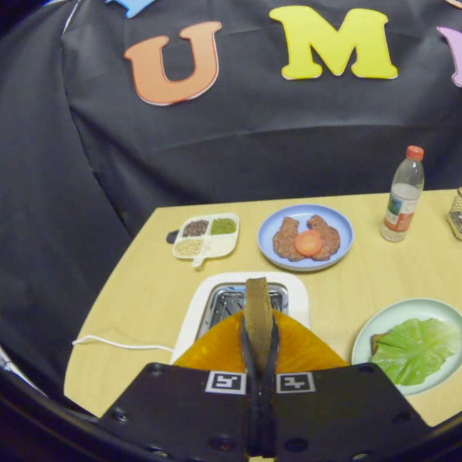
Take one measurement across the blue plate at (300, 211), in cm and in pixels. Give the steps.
True size ≈ 20.2 cm
Opposite edges: (258, 237), (352, 237)
Apparent size = 352 − 258 = 94 px
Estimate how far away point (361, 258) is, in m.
0.423
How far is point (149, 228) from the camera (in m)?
0.601
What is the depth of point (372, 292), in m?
0.344
